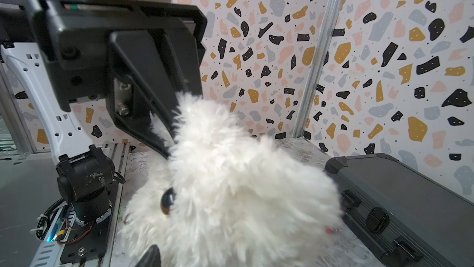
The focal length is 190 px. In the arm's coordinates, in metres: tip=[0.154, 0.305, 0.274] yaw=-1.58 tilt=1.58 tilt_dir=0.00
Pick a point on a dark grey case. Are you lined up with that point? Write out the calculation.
Dark grey case: at (426, 232)
Where the gripper would land if lowered vertically: (211, 253)
Error right in the picture ≈ 0.376 m
Error up in the picture ≈ 0.166 m
Picture right, in the arm's axes = (cos(yaw), sin(yaw)) = (cos(-1.58), sin(-1.58)) = (-0.009, -1.000)
Picture up, in the arm's axes = (-sin(yaw), cos(yaw)) = (1.000, -0.009)
Move = error right × picture right + error up × picture up = 0.376 × (-0.009, -1.000) + 0.166 × (1.000, -0.009) = (0.163, -0.377) m
Target = tip + move = (0.154, 0.305) + (0.163, -0.377) = (0.317, -0.072) m
Distance to move = √(0.163² + (-0.377)²) = 0.411 m
Lined up (within 0.02 m)? 0.411 ≥ 0.02, so no
